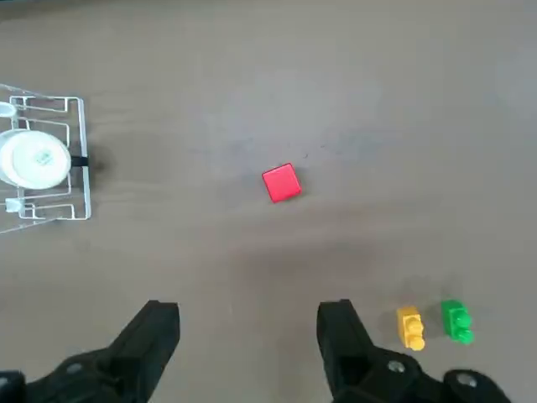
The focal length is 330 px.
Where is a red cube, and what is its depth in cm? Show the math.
Location: (282, 184)
Edge pixels: (276, 168), (288, 198)
Apparent span = √((288 − 276)² + (198 − 168)²) = 32 px
Actual span ≈ 5.3 cm
Distance = focal length × actual span ÷ apparent span = 330 × 5.3 ÷ 32 = 54.7 cm
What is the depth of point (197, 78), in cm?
58.9
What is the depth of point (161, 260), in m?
0.634
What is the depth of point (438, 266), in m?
0.617
